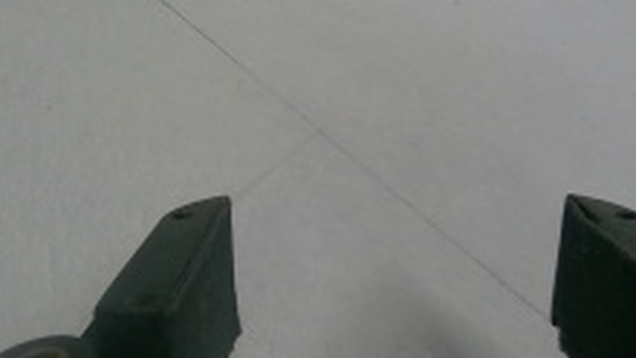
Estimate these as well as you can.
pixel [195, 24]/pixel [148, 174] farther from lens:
pixel [195, 24]
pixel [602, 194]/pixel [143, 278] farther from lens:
pixel [602, 194]
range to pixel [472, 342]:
0.130m
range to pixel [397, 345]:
0.129m
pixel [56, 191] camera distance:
0.148m
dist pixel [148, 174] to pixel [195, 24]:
0.050m
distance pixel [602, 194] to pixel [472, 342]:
0.051m
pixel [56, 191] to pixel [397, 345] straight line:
0.086m
